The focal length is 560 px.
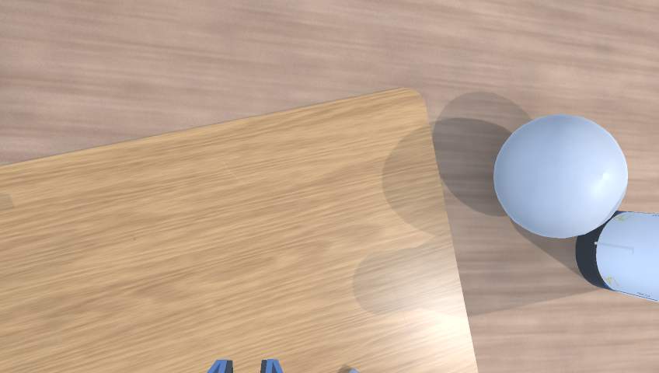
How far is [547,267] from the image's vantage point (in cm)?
34.3

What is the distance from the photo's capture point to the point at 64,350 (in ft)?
0.857

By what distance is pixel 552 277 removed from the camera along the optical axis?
0.344 metres

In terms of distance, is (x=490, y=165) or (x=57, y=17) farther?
(x=490, y=165)

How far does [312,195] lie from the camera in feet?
0.972

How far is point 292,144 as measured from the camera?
29.2 cm

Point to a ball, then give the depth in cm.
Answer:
(560,176), 27.2 cm

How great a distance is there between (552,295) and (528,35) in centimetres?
15.9

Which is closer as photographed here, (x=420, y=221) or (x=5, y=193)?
(x=5, y=193)

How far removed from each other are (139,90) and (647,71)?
12.33 inches

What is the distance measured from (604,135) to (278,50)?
17.1 cm

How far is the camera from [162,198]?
273 millimetres

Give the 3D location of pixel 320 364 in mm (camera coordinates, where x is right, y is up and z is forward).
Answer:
(-5, -95, 299)

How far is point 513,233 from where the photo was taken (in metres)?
0.335

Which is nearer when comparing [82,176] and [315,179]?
[82,176]

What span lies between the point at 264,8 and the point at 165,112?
0.073 metres

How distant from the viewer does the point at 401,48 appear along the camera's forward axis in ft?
1.020

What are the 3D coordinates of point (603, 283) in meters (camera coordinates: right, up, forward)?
(0.165, -0.058, 0.338)
